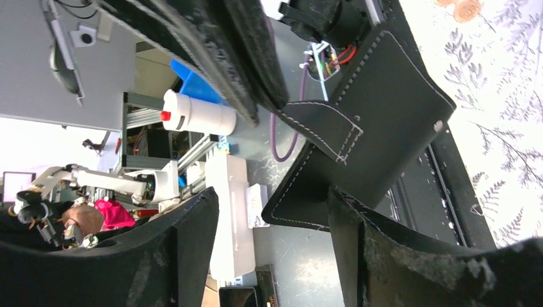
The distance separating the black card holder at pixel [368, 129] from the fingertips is 58 mm.
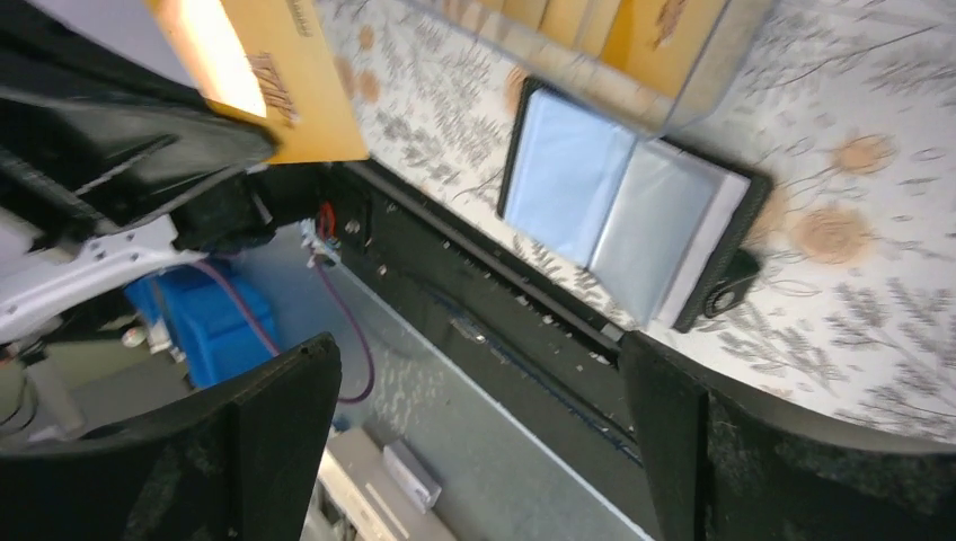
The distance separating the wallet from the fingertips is 165 mm.
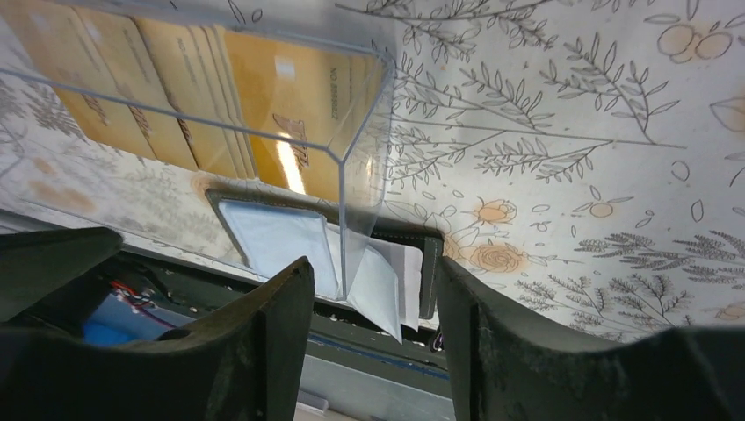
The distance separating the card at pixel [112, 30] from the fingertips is 151 mm.
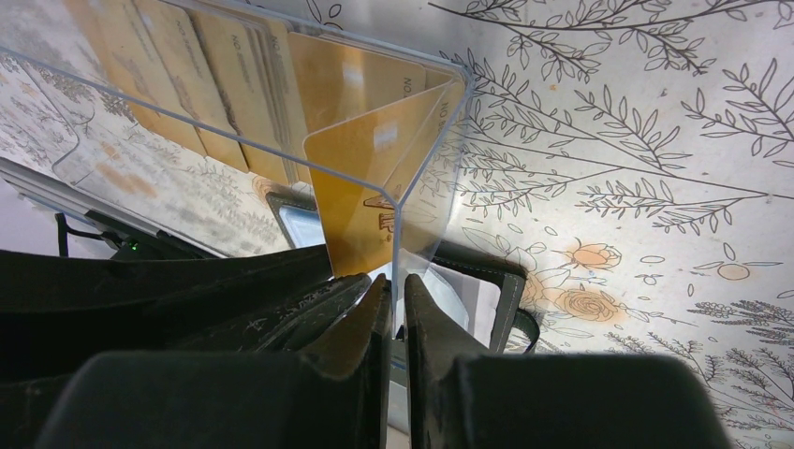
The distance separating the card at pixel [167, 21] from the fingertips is 141 mm.
